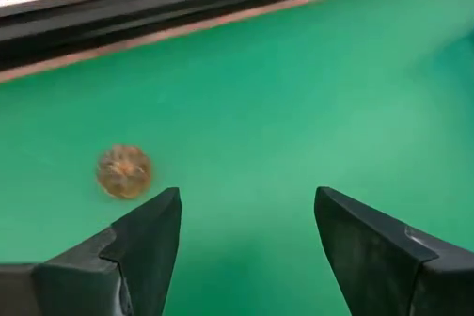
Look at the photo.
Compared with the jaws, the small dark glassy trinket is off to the left.
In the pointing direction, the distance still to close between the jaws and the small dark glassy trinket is 0.036 metres.
